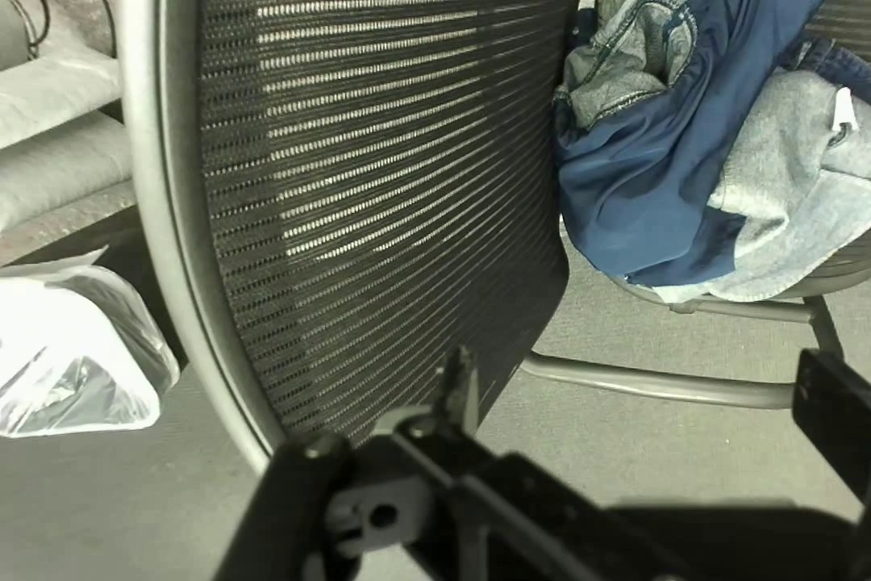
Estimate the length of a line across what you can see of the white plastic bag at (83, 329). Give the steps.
Actual size ≈ 29.8 cm
Endpoints: (79, 259), (91, 431)
Size in pixels = √((91 - 79)² + (431 - 259)²) = 172 px
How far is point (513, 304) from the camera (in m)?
0.53
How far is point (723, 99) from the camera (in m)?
0.51
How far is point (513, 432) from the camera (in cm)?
160.1
